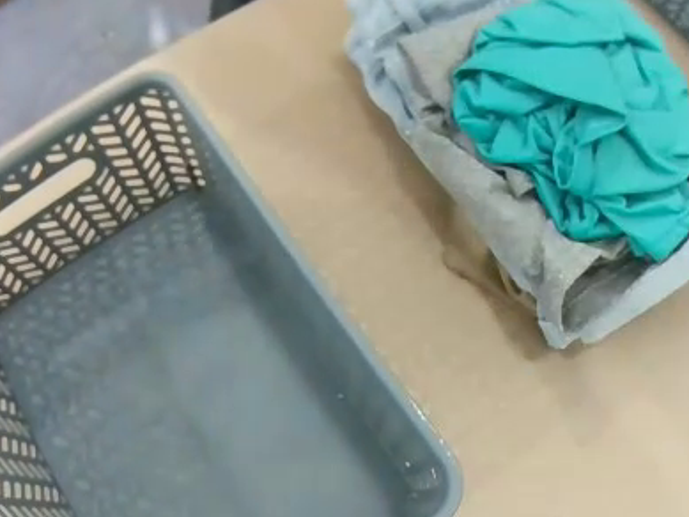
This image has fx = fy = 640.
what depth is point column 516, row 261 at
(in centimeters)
38.9 centimeters
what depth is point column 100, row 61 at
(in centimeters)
147.3 centimeters
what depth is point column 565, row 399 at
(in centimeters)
41.4 centimeters
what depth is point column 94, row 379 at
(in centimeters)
41.0 centimeters
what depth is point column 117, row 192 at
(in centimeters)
41.2 centimeters
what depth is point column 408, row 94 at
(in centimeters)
43.1 centimeters
